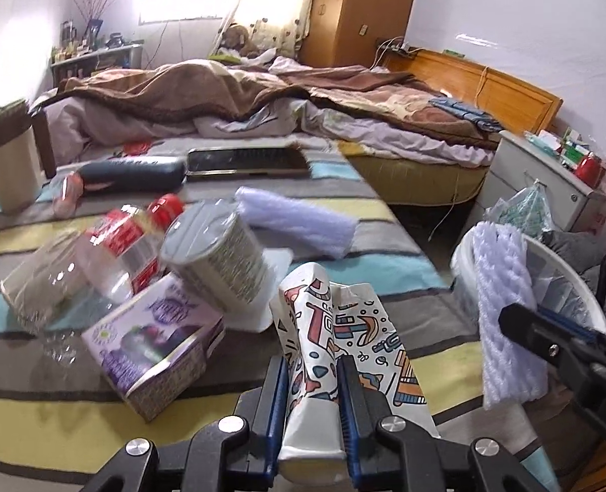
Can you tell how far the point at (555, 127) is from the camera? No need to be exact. 96 cm.
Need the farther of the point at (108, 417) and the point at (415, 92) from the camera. The point at (415, 92).
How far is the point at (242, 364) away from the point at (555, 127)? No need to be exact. 152 cm.
